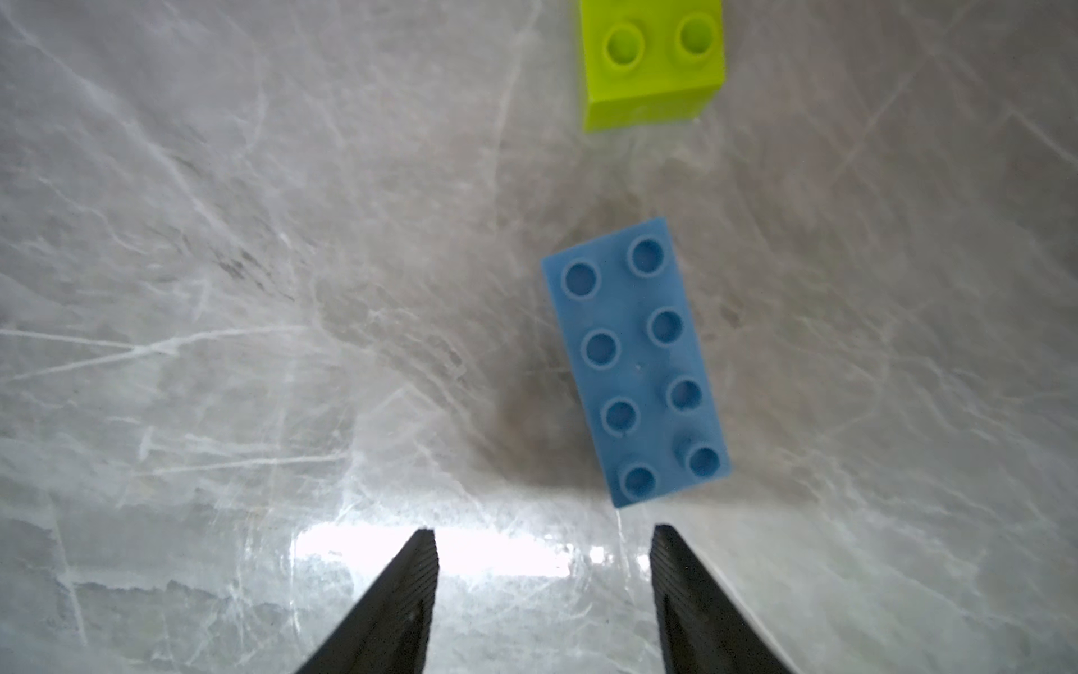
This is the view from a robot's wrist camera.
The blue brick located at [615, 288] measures 3.1 cm across.
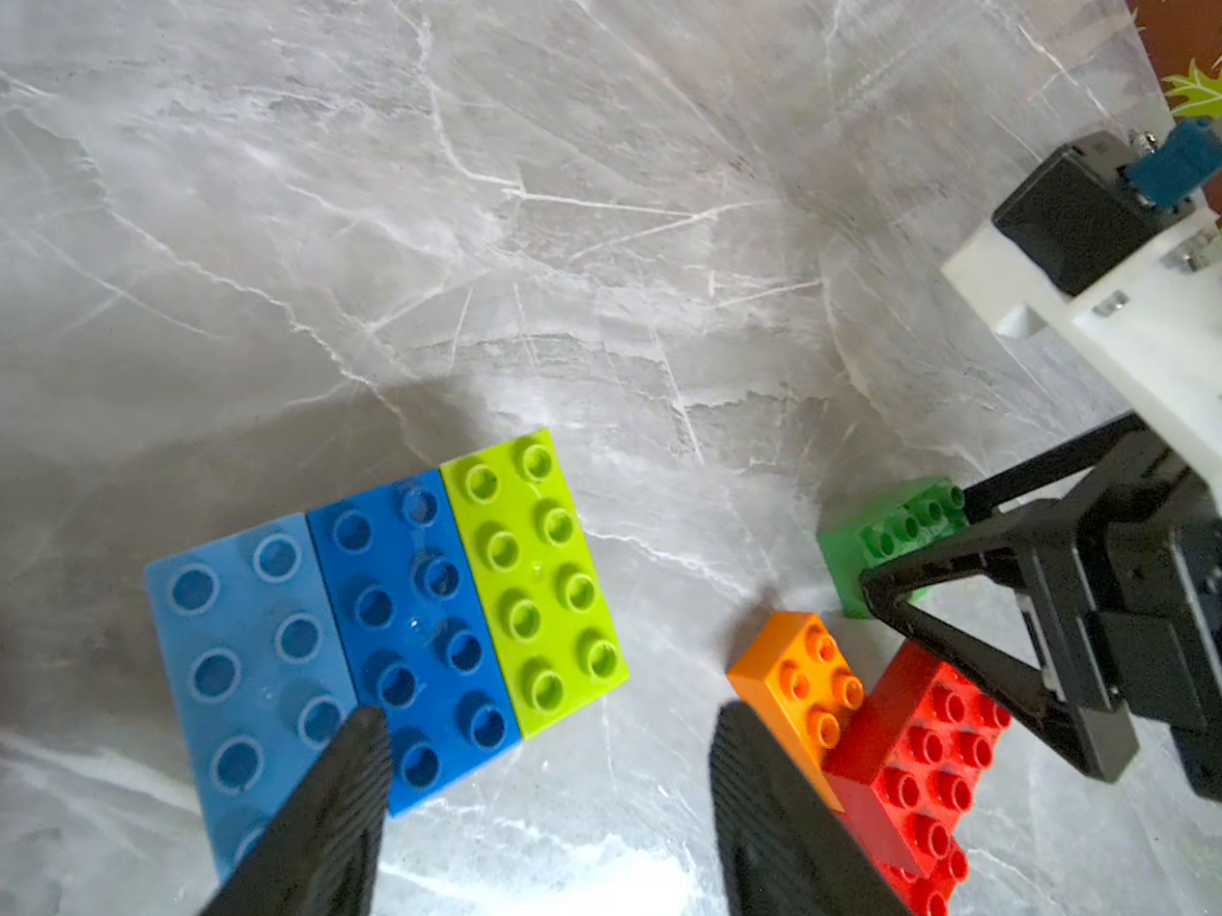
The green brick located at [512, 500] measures 3.0 cm across.
